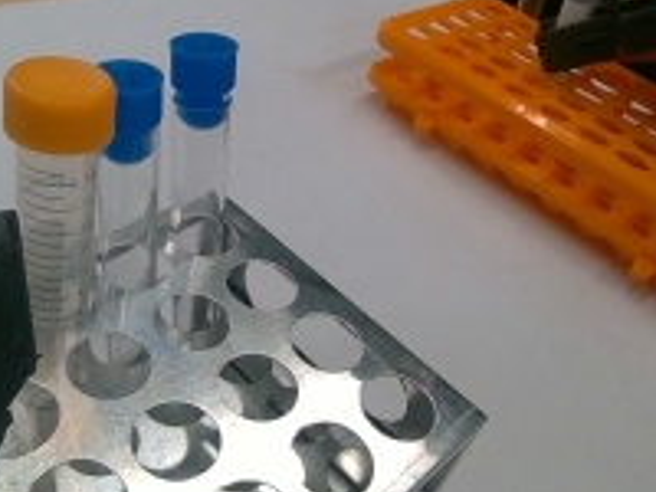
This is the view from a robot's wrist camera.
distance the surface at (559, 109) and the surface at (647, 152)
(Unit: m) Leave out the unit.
0.050
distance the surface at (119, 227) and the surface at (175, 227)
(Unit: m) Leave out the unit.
0.022
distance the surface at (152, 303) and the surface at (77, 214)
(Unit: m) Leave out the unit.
0.036
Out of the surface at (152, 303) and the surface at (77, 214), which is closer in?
surface at (77, 214)
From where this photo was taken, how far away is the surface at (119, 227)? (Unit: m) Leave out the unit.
0.173
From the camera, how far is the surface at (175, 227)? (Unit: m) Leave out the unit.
0.193
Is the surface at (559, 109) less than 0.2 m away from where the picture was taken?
no
